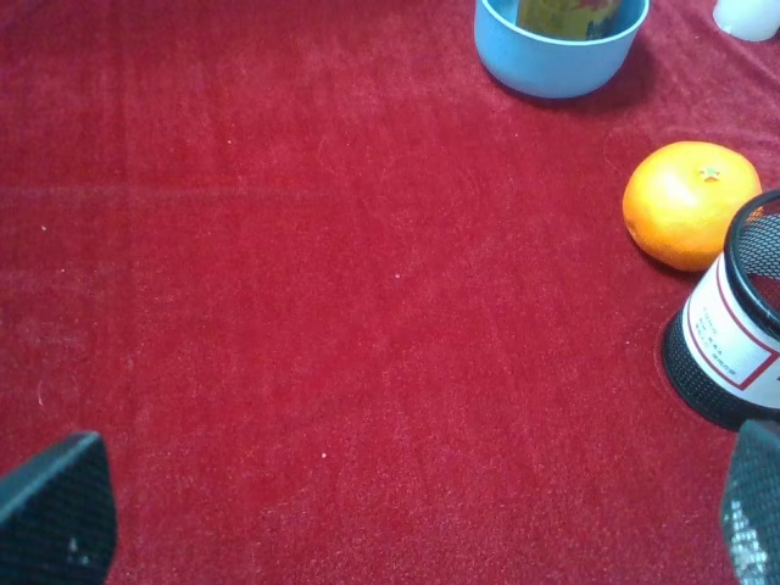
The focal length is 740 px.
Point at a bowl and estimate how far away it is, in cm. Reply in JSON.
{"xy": [540, 66], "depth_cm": 48.3}
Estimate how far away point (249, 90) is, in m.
0.505
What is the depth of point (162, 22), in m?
0.537
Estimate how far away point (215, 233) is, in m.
0.440
